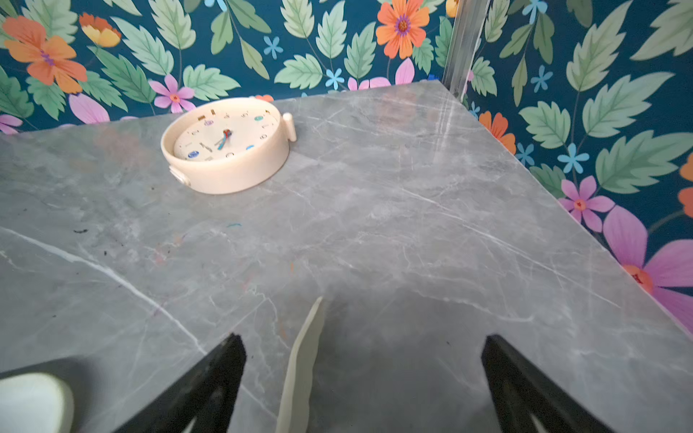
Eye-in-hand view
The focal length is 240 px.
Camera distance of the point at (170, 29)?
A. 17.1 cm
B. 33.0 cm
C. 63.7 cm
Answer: B
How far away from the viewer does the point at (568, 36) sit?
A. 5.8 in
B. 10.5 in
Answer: B
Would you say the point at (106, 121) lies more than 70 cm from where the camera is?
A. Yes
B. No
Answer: B
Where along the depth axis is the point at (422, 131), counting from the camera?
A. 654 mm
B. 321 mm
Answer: B
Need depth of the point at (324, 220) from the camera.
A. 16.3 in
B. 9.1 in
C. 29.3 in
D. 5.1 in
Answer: B
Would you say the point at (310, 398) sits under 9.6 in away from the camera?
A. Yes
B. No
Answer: A
